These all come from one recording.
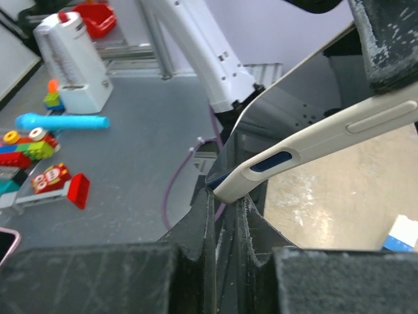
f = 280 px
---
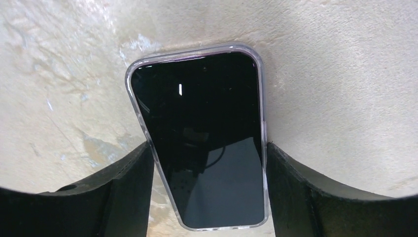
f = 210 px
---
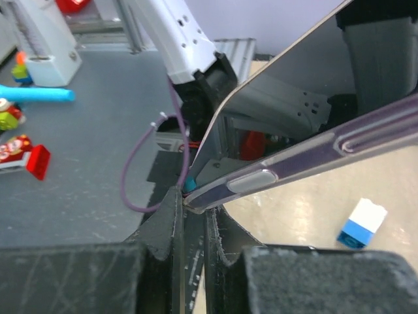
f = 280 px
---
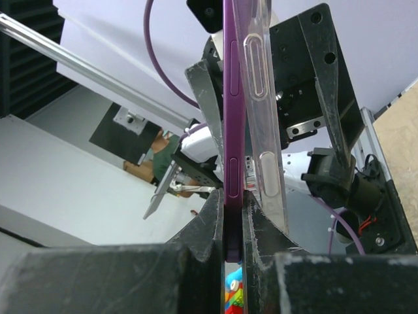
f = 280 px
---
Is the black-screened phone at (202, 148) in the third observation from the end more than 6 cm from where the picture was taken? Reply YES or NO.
YES.
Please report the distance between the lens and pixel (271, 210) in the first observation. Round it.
46 cm.
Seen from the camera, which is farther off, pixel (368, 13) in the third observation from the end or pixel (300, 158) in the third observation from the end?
Pixel (300, 158) in the third observation from the end.
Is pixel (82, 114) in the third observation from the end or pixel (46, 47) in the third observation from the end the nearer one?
Pixel (46, 47) in the third observation from the end.
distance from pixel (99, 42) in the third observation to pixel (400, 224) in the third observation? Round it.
80 cm.
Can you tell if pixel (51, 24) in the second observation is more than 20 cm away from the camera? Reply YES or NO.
NO.
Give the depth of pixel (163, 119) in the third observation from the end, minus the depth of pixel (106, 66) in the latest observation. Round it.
-81 cm.
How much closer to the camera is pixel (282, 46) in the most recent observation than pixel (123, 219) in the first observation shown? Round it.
28 cm.
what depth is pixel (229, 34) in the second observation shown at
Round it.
11 cm.
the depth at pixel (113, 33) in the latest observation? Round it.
89 cm.
